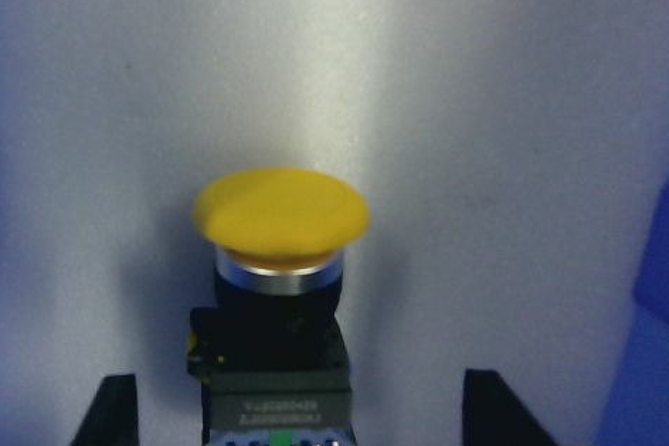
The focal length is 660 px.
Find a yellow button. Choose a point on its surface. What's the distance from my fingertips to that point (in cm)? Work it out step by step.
Where the fingertips would meet: at (297, 398), depth ≈ 16.0 cm
Yellow button: at (292, 217), depth ≈ 15.9 cm
Ahead = object depth - fingertip depth = 15.9 - 16.0 = -0.1 cm
Right of the fingertips ≈ -0.1 cm
Down from the fingertips ≈ -4.4 cm
Distance = √(ahead² + right² + down²) = √((-0.1)² + (-0.1)² + (-4.4)²) = 4.4 cm
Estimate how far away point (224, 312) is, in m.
0.161
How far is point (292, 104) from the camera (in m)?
0.172
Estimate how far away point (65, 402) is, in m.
0.191
